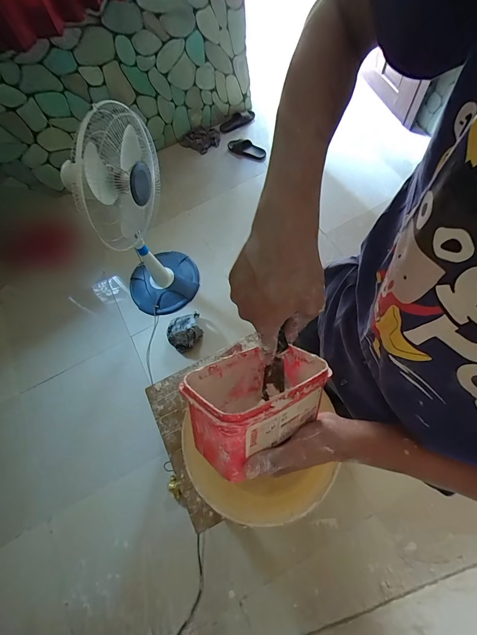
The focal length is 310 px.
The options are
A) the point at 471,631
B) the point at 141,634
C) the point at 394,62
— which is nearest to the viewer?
the point at 394,62

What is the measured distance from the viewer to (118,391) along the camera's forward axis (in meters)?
1.479

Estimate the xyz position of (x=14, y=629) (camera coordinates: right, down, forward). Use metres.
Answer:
(-0.872, 1.216, 1.189)

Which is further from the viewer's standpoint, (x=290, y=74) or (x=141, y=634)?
(x=141, y=634)

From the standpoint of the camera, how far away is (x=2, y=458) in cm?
137.4

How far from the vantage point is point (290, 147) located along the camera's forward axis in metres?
0.292

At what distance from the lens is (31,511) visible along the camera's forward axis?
4.284 ft

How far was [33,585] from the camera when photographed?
48.62 inches

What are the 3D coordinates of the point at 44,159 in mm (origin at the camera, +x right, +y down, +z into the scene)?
(-1125, -921, 1776)

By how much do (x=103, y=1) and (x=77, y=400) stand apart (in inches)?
68.01

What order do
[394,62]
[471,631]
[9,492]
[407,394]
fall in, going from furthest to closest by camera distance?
[9,492], [471,631], [407,394], [394,62]

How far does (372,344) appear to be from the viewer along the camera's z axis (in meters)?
0.344

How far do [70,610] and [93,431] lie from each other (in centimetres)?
65.9

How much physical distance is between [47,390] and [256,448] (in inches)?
61.03

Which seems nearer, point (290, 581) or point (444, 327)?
point (444, 327)

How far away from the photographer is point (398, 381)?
315mm

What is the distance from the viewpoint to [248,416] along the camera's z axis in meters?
0.271

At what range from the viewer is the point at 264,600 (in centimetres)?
115.1

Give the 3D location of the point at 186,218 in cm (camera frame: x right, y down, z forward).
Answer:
(-31.0, -59.5, 183.3)

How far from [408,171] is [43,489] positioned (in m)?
2.797

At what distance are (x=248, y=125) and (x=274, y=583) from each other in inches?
103.01

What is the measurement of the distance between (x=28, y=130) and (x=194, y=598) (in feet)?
7.571
